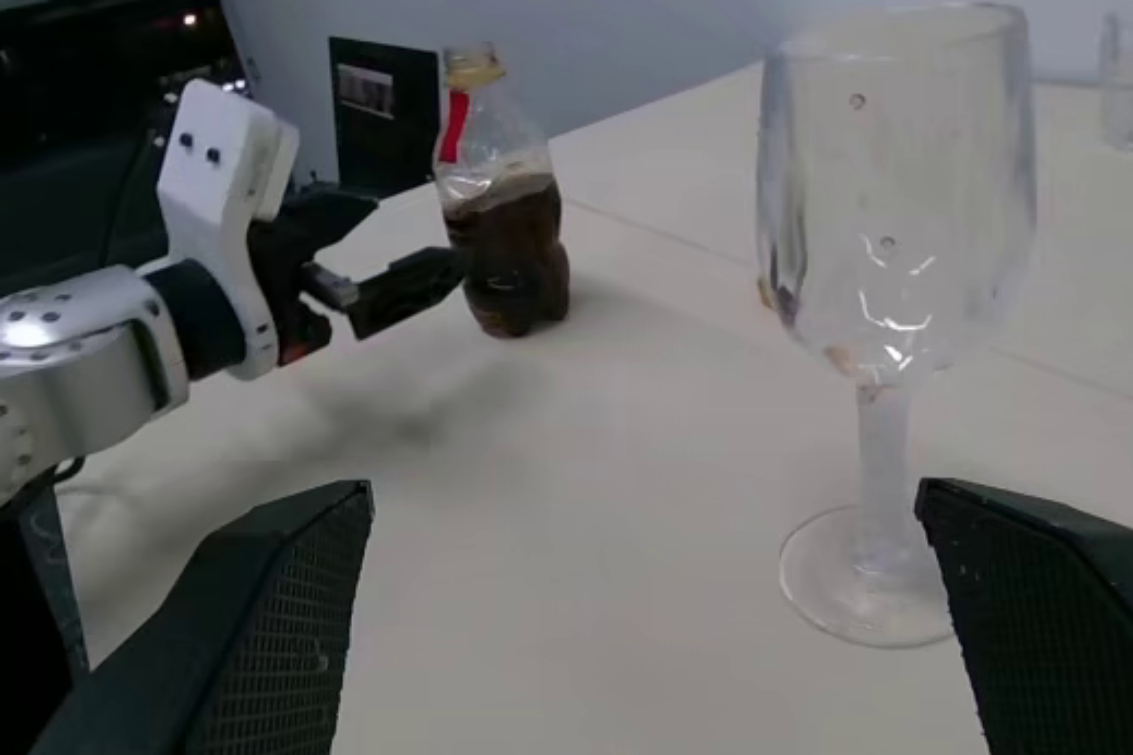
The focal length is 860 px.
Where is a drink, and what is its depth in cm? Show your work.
Pixel: (505, 228)
Edge pixels: (497, 187), (534, 321)
Span in pixels = √((534 - 497)² + (321 - 187)²) = 139 px
True span ≈ 8.0 cm
Distance from the camera = focal length × true span / span in pixels = 860 × 8.0 / 139 = 49.5 cm
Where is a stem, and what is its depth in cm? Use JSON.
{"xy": [883, 430], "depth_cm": 26.6}
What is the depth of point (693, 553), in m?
0.331
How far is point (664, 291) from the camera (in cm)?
52.8
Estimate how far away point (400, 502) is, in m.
0.389
